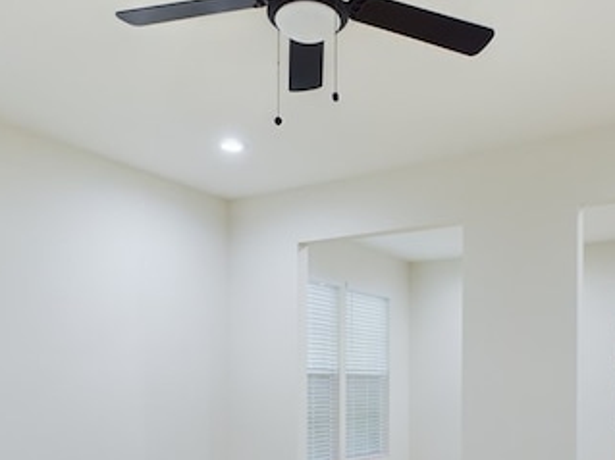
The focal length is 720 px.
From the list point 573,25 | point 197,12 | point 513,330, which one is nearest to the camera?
point 197,12

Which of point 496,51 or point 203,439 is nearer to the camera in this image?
point 496,51

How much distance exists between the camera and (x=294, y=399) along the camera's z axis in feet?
16.7

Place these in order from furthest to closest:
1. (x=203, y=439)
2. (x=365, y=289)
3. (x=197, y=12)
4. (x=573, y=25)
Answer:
1. (x=365, y=289)
2. (x=203, y=439)
3. (x=573, y=25)
4. (x=197, y=12)

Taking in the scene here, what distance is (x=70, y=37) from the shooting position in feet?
10.0

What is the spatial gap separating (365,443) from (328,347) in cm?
121

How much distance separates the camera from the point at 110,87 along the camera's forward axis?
3.56m

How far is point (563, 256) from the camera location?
13.1 ft

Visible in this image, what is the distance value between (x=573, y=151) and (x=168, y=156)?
2.46 meters

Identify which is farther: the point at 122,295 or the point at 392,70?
the point at 122,295

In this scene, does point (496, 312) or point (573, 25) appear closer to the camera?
point (573, 25)

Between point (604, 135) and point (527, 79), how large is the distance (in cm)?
88

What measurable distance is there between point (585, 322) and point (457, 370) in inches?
56.6

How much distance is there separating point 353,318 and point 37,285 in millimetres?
3632

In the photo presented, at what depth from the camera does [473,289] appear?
4284 mm

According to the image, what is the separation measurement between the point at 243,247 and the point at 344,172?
110 cm

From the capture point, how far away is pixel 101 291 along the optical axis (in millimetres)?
4562

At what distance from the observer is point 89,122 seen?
13.3ft

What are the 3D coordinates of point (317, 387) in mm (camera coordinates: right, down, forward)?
(91, 1469, 6542)

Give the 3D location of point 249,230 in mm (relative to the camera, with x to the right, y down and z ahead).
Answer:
(-438, 7, 5489)

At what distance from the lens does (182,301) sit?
5.13 metres

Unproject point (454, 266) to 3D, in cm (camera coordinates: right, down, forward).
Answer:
(163, 41, 788)

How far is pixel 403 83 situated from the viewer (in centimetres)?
342
